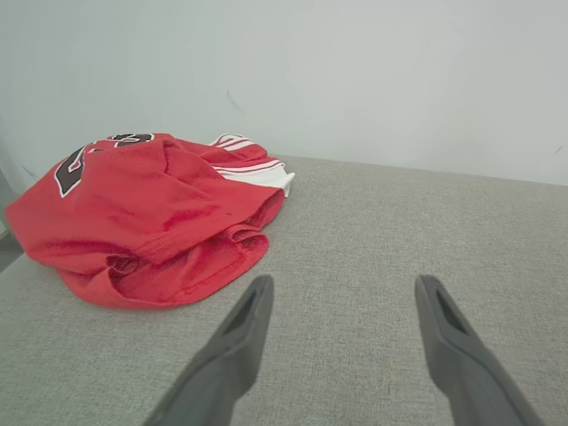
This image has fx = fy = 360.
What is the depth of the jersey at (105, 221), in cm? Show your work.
True size ≈ 20.5 cm
Edge pixels: (6, 221), (271, 221)
Apparent size = 271 - 6 = 265 px
Distance from the camera = focal length * true size / apparent size = 360 * 20.5 / 265 = 27.8 cm
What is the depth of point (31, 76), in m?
0.582
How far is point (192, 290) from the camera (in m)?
0.256
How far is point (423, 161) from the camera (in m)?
0.615
